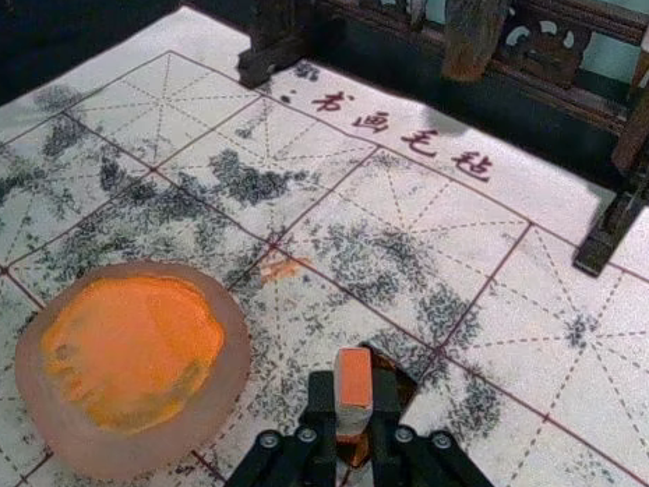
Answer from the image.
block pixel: column 353, row 380
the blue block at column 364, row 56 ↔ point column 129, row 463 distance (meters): Blue block not found
